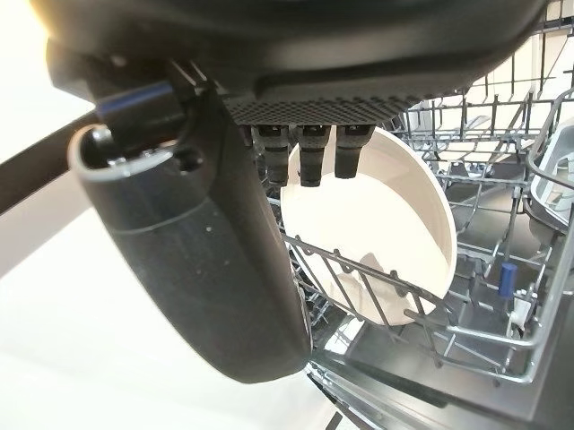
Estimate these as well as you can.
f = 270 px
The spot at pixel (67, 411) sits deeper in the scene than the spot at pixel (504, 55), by 7.8 inches.
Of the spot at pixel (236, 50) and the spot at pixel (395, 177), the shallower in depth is the spot at pixel (236, 50).
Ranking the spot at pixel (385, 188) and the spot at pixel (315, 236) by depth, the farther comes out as the spot at pixel (315, 236).
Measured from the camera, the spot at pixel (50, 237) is 8.5 inches away.
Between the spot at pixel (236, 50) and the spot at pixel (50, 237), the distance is 9.7 inches.
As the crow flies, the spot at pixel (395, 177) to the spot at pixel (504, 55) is 8.2 inches.
